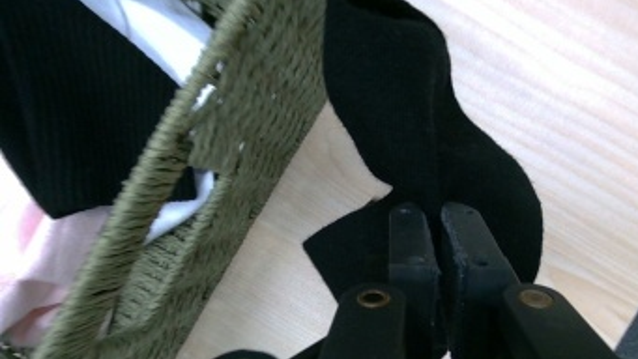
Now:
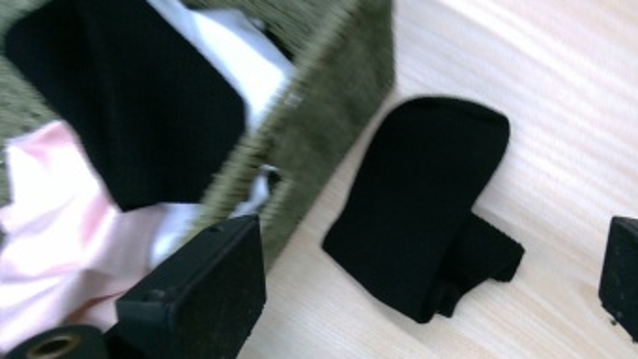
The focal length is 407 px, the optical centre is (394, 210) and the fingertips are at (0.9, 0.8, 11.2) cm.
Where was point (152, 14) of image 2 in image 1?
[72, 0]
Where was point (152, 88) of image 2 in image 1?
[75, 84]
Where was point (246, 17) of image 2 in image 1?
[181, 0]
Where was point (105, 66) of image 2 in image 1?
[16, 62]
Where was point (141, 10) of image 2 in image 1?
out of view
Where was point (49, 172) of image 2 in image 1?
out of view
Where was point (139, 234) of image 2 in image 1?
[80, 240]
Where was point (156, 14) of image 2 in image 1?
[74, 1]
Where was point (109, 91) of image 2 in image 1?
[23, 90]
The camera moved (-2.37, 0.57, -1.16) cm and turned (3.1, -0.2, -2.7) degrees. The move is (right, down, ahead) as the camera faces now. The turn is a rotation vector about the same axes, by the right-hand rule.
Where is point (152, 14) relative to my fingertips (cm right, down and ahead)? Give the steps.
Match in image 1: (72, 0)
Lens distortion: small
With the camera's turn undone = (72, 0) rotated by (-3.1, 0.2, 2.7) degrees = (92, 13)
Shift in x = 92 − 152 = -60 px
Pixels from centre = 92 − 394 = -302 px
Depth = (focal length × move right − pixels from centre × move ahead) / shift = (407 × (-2.37) − (-302) × (-1.16)) / (-60) = (-964.59 − 350.32) / (-60) = -1314.91 / (-60) = 21.9 cm
Right of the camera ≈ -13.1 cm
Down from the camera ≈ -10.8 cm
From the fingertips = (right, down, depth) − fingertips = (-13.1, -10.8, 21.9) − (0.9, 0.8, 11.2) = (-14.0, -11.6, 10.7) cm
Between the fingers? no
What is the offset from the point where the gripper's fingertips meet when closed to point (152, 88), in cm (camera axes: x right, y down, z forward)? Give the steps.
Match in image 1: (75, 84)
Lens distortion: small
With the camera's turn undone = (75, 84) rotated by (-3.1, 0.2, 2.7) degrees = (88, 94)
Shift in x = 88 − 152 = -64 px
Pixels from centre = 88 − 394 = -306 px
Depth = (focal length × move right − pixels from centre × move ahead) / shift = (407 × (-2.37) − (-306) × (-1.16)) / (-64) = (-964.59 − 354.96) / (-64) = -1319.55 / (-64) = 20.6 cm
Right of the camera ≈ -12.4 cm
Down from the camera ≈ -6.2 cm
From the fingertips = (right, down, depth) − fingertips = (-12.4, -6.2, 20.6) − (0.9, 0.8, 11.2) = (-13.3, -7.0, 9.4) cm
Between the fingers? no
